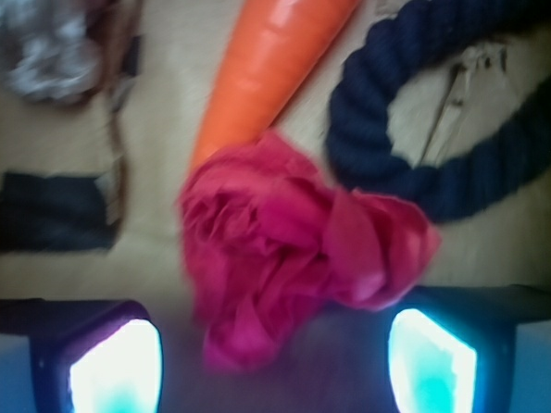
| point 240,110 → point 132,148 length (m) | 0.040 |
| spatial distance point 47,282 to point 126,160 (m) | 0.053 |
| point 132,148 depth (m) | 0.098 |
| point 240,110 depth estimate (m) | 0.085 |
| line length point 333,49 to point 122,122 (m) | 0.072 |
